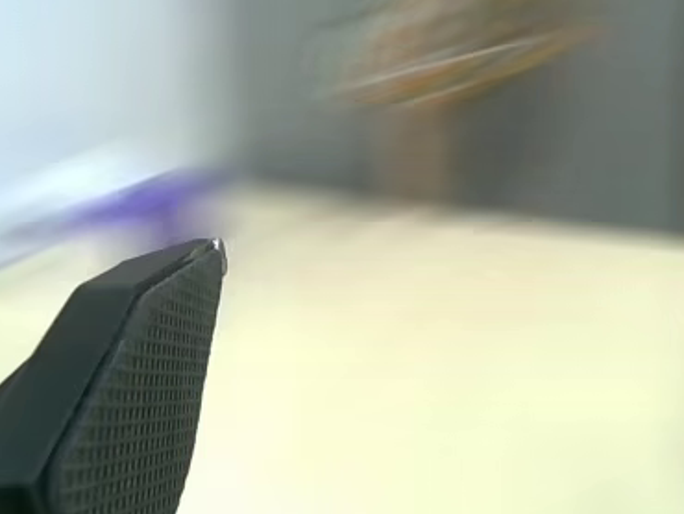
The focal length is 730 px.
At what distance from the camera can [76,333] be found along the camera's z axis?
74 millimetres

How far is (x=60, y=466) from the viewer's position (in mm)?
63

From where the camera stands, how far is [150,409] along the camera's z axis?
0.079m

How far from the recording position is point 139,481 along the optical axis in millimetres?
76

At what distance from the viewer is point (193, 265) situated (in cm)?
9.3
